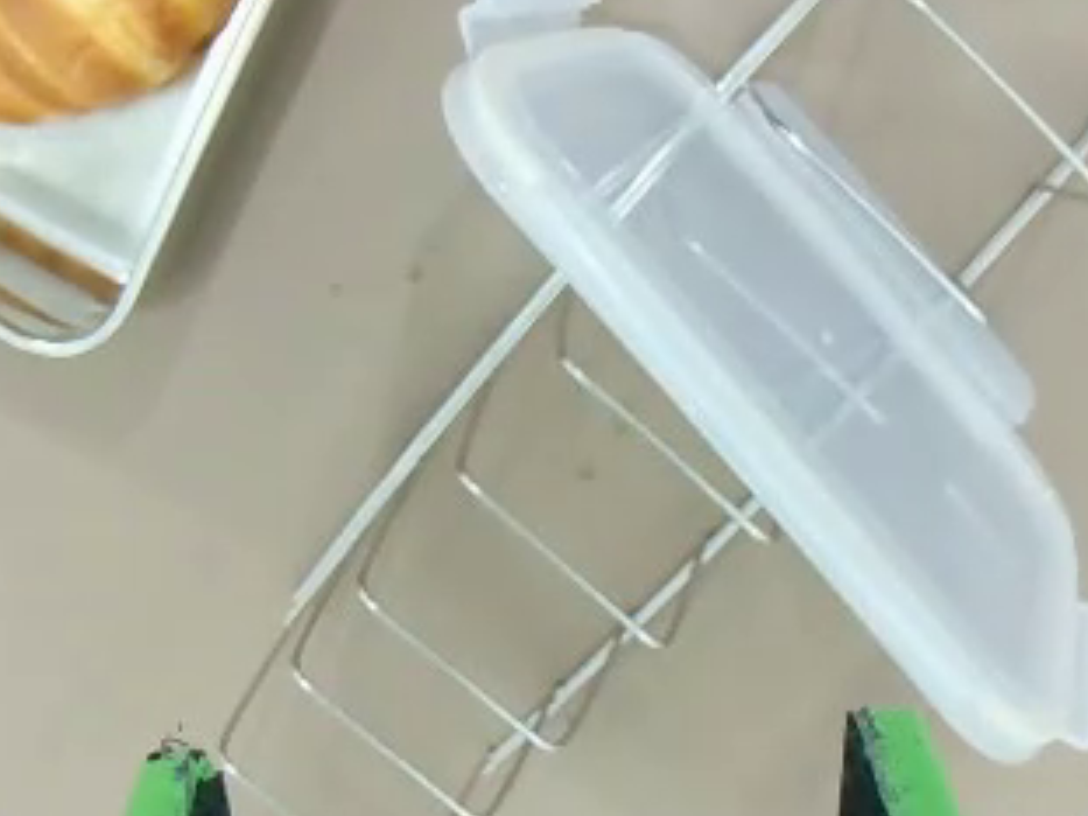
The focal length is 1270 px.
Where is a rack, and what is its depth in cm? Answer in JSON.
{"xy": [533, 726], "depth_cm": 43.0}
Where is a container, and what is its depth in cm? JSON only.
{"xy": [26, 225], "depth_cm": 40.9}
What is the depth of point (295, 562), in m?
0.43
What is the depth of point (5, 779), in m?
0.48
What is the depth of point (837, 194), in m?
0.36
